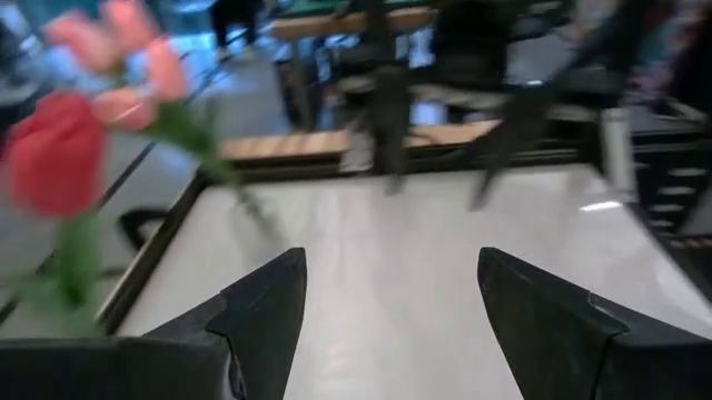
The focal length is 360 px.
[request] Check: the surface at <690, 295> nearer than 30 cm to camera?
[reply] no
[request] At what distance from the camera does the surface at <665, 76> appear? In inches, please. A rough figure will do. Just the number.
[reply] 88
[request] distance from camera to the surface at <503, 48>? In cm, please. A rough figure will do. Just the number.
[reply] 23
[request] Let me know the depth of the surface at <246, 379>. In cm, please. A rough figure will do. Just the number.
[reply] 6
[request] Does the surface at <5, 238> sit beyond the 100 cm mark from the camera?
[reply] yes
